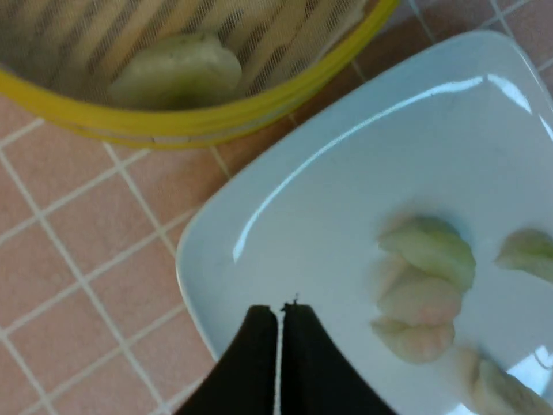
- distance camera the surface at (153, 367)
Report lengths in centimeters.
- 28.0 cm from the camera.
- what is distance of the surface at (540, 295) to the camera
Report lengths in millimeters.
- Approximately 316 mm.
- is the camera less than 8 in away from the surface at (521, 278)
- No.
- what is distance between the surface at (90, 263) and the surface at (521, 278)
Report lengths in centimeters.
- About 24.8 cm, straight-line.
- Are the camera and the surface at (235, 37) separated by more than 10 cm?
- Yes.
